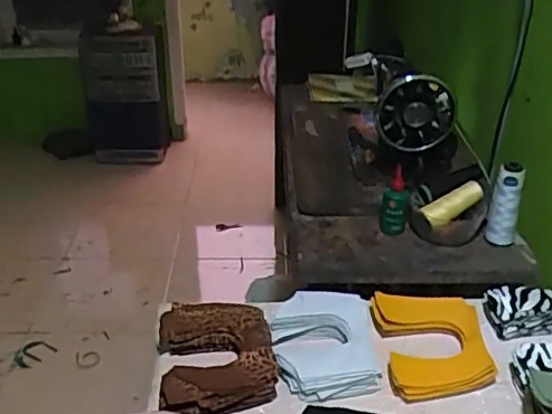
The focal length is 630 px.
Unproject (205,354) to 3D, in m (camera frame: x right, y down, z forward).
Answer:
(-0.091, 0.190, 0.811)

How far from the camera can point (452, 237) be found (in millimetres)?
1056

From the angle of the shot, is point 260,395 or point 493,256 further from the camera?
point 493,256

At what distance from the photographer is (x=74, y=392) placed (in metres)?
1.82

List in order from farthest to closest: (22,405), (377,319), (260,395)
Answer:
(22,405)
(377,319)
(260,395)

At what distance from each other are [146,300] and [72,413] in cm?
49.2

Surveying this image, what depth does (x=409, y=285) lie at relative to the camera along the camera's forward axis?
1.02m

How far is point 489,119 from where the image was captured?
148.4 centimetres

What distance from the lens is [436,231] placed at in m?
1.05

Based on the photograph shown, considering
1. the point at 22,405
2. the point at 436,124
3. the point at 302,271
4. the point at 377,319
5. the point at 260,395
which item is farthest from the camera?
the point at 22,405

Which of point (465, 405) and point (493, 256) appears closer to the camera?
point (465, 405)

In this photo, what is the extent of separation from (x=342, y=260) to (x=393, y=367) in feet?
0.93

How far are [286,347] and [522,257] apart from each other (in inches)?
18.09

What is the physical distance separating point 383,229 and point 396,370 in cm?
34.9

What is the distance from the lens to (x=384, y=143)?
1203 millimetres

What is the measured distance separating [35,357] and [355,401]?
1456 mm

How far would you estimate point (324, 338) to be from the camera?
2.718 feet

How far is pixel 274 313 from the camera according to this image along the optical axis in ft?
2.84

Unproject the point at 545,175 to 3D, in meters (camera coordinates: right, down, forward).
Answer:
(0.473, -0.056, 1.105)

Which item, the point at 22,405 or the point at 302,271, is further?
the point at 22,405

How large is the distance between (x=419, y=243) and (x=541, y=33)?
45.3cm

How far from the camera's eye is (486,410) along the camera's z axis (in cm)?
76.7

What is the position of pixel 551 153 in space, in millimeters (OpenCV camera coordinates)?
(478, -92, 1093)
